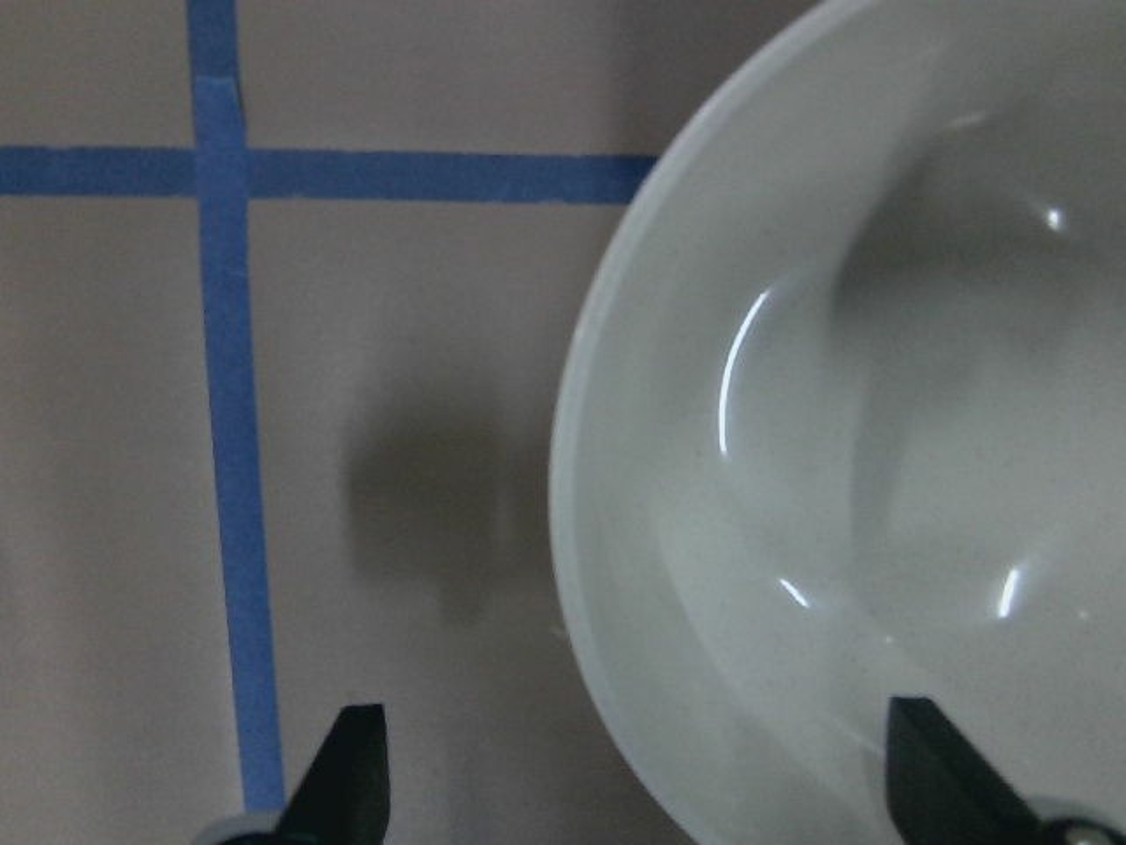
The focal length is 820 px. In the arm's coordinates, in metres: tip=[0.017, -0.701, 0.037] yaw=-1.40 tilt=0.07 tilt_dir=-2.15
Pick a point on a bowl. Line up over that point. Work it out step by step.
Bowl: pixel (838, 448)
Spot straight below the gripper: (613, 645)
Gap right in the picture: about 0.052 m
Gap up in the picture: about 0.047 m
Picture right, in the arm's axes = (cos(yaw), sin(yaw)) = (cos(-1.40), sin(-1.40)) = (0.170, -0.985)
Picture up, in the arm's axes = (-sin(yaw), cos(yaw)) = (0.985, 0.170)
Move = gap right * picture right + gap up * picture up = 0.052 * (0.170, -0.985) + 0.047 * (0.985, 0.170) = (0.055, -0.043) m
Target = tip + move = (0.017, -0.701) + (0.055, -0.043) = (0.072, -0.744) m
Distance to move = sqrt(0.055^2 + (-0.043)^2) = 0.070 m
Already lined up (within 0.02 m)? 0.070 >= 0.02, so no
